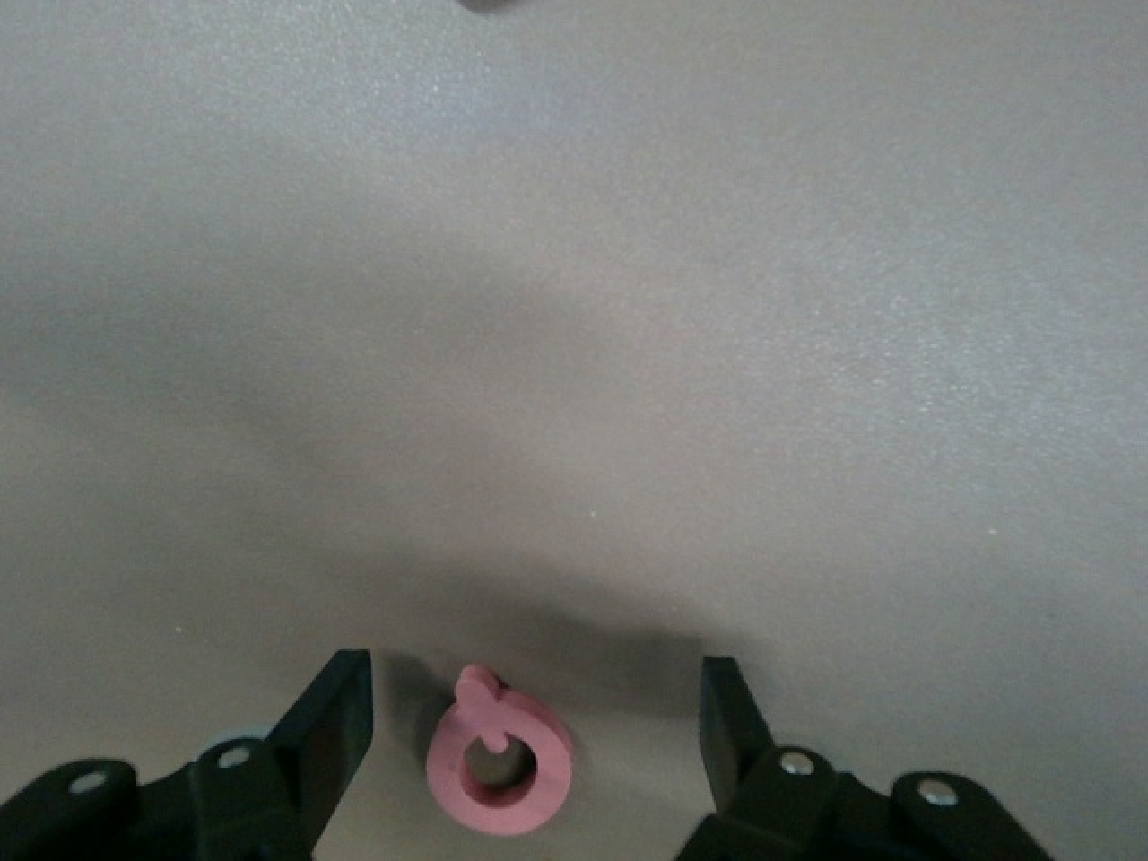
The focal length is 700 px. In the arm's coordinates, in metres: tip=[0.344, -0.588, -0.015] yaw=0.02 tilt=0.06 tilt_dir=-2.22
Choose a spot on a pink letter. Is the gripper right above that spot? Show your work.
Pink letter: at (499, 774)
Spot straight below the gripper: (536, 701)
Gap right in the image: about -0.007 m
Gap up in the image: about -0.014 m
Image right, in the arm's axes = (cos(yaw), sin(yaw)) = (cos(0.02), sin(0.02)) = (1.000, 0.020)
Image up, in the arm's axes = (-sin(yaw), cos(yaw)) = (-0.020, 1.000)
Move = gap right * image right + gap up * image up = -0.007 * (1.000, 0.020) + (-0.014) * (-0.020, 1.000) = (-0.007, -0.014) m
Goal = tip + move = (0.344, -0.588) + (-0.007, -0.014) = (0.337, -0.602) m
Distance to move = sqrt((-0.007)^2 + (-0.014)^2) = 0.016 m
Lined up (within 0.02 m)? 0.016 < 0.02, so yes
